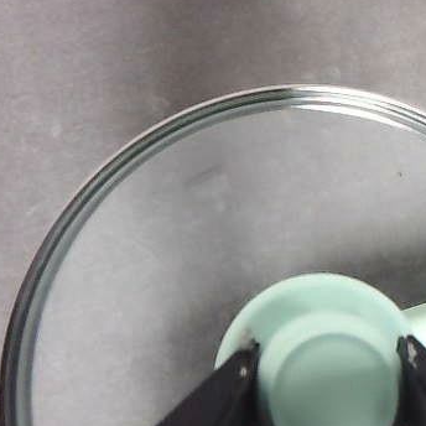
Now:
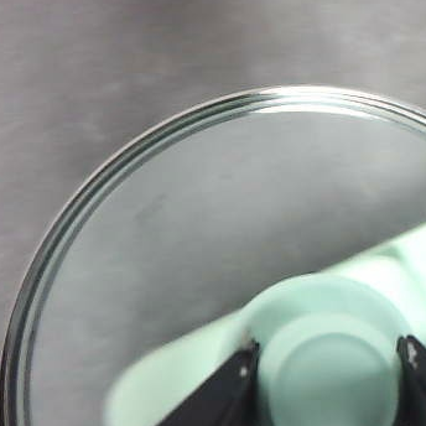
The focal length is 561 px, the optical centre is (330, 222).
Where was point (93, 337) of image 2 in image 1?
hidden
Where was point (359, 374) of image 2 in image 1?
moved
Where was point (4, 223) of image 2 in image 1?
[195, 194]
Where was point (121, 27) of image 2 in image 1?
[317, 23]
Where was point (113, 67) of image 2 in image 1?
[306, 60]
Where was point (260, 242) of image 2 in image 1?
out of view
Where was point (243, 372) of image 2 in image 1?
on the gripper
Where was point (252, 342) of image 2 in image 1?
on the gripper
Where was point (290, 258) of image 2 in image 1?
out of view
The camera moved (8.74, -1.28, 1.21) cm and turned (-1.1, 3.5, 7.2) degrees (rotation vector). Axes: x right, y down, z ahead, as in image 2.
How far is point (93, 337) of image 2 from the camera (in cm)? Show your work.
Match in image 1: hidden, so can't triangulate
Estimated depth ≈ 34.3 cm
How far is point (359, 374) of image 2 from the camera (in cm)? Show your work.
Match in image 1: it moved, so can't triangulate
Estimated depth ≈ 10.7 cm
